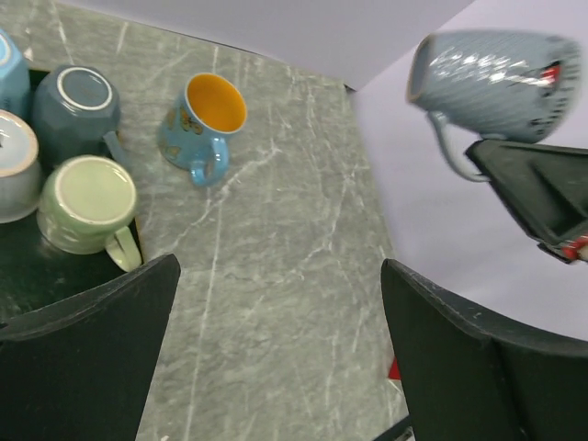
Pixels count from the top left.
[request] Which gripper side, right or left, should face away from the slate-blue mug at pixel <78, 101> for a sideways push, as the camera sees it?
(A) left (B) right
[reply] (B)
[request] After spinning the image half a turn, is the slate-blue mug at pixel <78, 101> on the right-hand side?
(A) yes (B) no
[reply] (A)
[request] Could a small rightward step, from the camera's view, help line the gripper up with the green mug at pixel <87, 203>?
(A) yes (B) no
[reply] (B)
